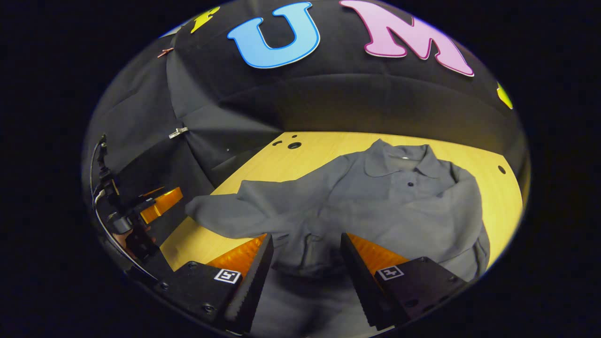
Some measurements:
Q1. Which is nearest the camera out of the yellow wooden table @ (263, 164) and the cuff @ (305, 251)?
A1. cuff

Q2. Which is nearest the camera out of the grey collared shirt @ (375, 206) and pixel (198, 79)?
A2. grey collared shirt @ (375, 206)

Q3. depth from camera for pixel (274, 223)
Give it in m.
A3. 0.272

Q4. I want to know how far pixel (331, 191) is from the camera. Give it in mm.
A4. 330

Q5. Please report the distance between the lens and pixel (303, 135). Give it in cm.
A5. 64.5

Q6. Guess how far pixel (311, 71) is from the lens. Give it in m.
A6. 0.368

